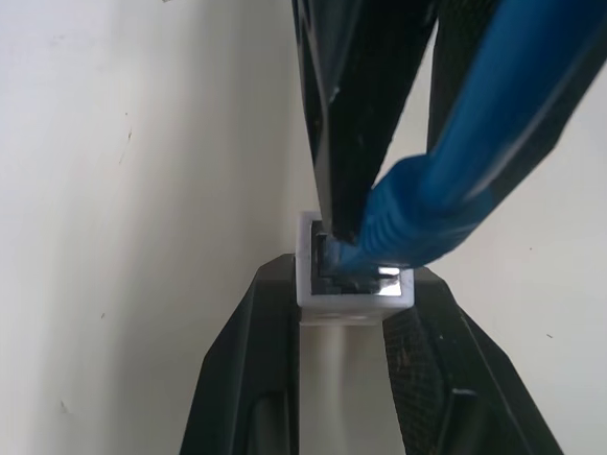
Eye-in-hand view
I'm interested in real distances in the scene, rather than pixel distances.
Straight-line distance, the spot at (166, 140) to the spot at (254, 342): 7.1 centimetres.
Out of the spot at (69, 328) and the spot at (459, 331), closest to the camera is the spot at (459, 331).
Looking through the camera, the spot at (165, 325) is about 9.7 centimetres away.
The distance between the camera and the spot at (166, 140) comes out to 11.4 centimetres.
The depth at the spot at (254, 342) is 6.5 centimetres.
